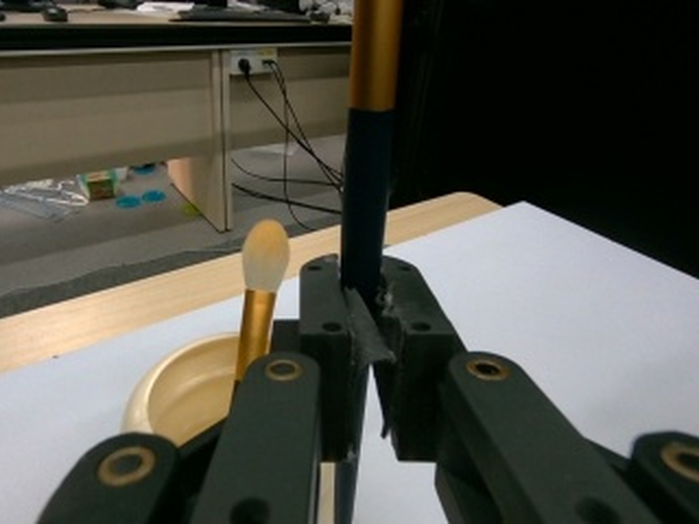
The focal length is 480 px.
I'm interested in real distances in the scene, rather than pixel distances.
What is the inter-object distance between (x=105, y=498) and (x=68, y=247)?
188.3cm

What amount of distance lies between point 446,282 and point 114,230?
5.426 feet

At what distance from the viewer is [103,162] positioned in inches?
57.41

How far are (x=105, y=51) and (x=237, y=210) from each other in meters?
1.105

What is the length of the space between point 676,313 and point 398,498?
1.181 ft

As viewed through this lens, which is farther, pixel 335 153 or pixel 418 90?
pixel 335 153

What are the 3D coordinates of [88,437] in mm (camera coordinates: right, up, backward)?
(-167, -112, -290)

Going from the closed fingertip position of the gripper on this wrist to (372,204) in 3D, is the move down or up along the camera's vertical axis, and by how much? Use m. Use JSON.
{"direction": "up", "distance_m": 0.019}

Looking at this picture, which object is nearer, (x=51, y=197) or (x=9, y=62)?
(x=9, y=62)

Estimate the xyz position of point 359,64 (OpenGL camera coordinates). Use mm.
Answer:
(2, 34, -83)

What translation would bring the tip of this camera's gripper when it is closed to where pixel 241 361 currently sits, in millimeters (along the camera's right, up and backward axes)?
(-55, -41, -115)

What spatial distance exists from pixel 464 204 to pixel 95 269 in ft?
4.413

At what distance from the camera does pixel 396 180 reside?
5.195 feet

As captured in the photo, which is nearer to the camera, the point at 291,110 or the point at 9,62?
the point at 9,62

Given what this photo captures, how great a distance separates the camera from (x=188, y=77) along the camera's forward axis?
1.480 m

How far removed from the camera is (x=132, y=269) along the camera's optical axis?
1579mm

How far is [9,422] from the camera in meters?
0.292

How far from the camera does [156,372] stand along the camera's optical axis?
0.217m

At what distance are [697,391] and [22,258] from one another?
184.0 centimetres

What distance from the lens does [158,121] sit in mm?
1495

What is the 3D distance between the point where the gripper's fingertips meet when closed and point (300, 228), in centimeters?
180.9

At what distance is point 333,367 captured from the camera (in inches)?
3.12

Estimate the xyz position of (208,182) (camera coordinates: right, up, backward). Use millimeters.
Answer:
(-551, 311, -1816)

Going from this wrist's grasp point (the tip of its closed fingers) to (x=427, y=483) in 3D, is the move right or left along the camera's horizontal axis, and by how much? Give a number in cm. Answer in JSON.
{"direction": "right", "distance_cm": 4.5}

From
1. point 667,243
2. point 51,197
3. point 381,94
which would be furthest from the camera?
point 51,197

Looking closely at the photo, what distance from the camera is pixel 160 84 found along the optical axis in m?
1.439

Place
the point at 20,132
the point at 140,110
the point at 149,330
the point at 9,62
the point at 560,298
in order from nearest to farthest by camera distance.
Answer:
the point at 149,330
the point at 560,298
the point at 9,62
the point at 20,132
the point at 140,110
